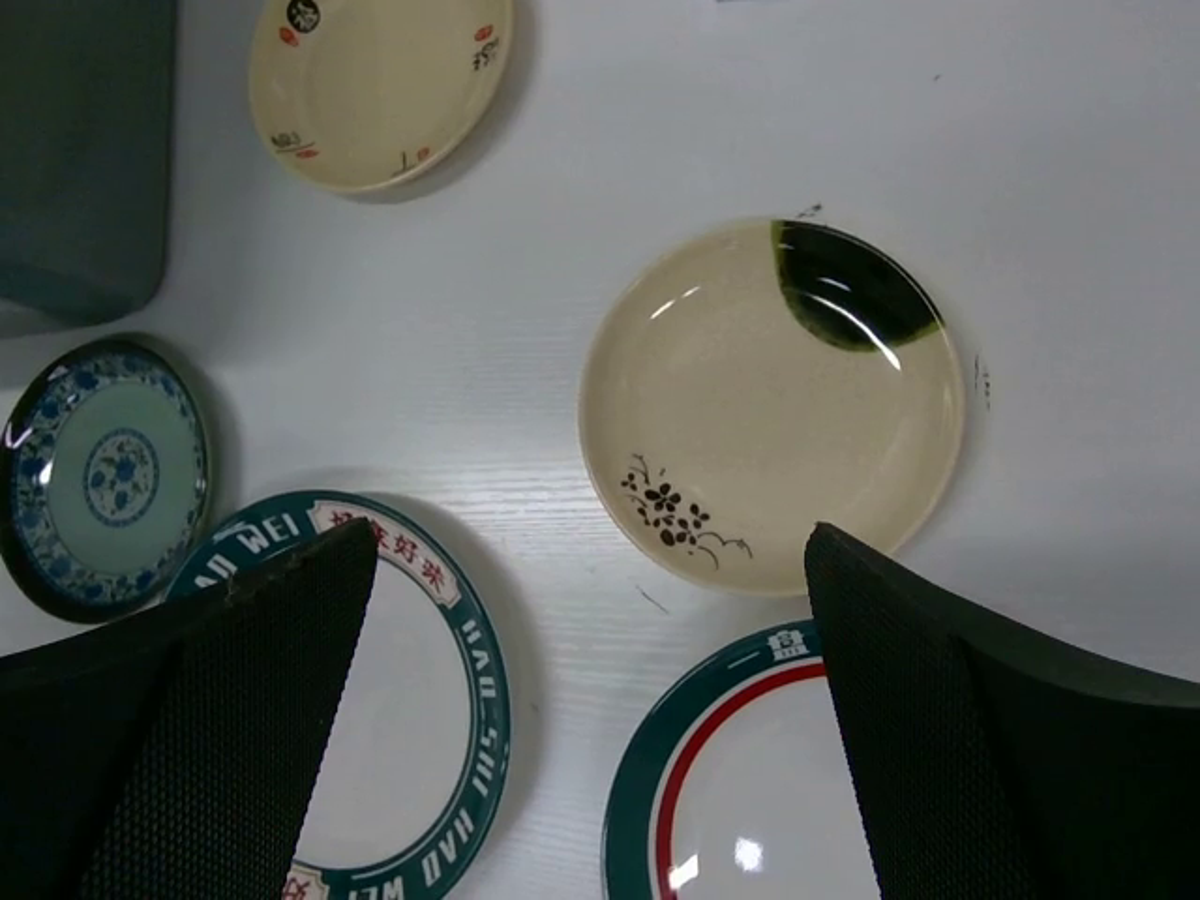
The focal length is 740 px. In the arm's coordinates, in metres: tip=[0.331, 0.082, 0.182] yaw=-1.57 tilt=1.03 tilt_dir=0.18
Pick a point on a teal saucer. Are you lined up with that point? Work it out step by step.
Teal saucer: at (105, 445)
Where the gripper would land if lowered straight down: (722, 540)
Offset right in the picture ≈ -0.339 m
Offset up in the picture ≈ 0.052 m
Picture right, in the arm's axes = (cos(yaw), sin(yaw)) = (cos(-1.57), sin(-1.57)) = (0.001, -1.000)
Picture up, in the arm's axes = (-sin(yaw), cos(yaw)) = (1.000, 0.001)
Move = offset right · picture right + offset up · picture up = -0.339 · (0.001, -1.000) + 0.052 · (1.000, 0.001) = (0.052, 0.339) m
Goal = tip + move = (0.331, 0.082) + (0.052, 0.339) = (0.383, 0.421) m
Distance to move = √(0.052² + 0.339²) = 0.343 m
Lined up (within 0.02 m)? 0.343 ≥ 0.02, so no
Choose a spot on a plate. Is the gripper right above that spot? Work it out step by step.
Plate: at (773, 389)
Where the gripper would land if lowered straight down: (722, 540)
Offset right in the picture ≈ 0.022 m
Offset up in the picture ≈ 0.062 m
Picture right, in the arm's axes = (cos(yaw), sin(yaw)) = (cos(-1.57), sin(-1.57)) = (0.001, -1.000)
Picture up, in the arm's axes = (-sin(yaw), cos(yaw)) = (1.000, 0.001)
Move = offset right · picture right + offset up · picture up = 0.022 · (0.001, -1.000) + 0.062 · (1.000, 0.001) = (0.062, -0.022) m
Goal = tip + move = (0.331, 0.082) + (0.062, -0.022) = (0.393, 0.060) m
Distance to move = √(0.062² + (-0.022)²) = 0.066 m
Lined up (within 0.02 m)? 0.066 ≥ 0.02, so no
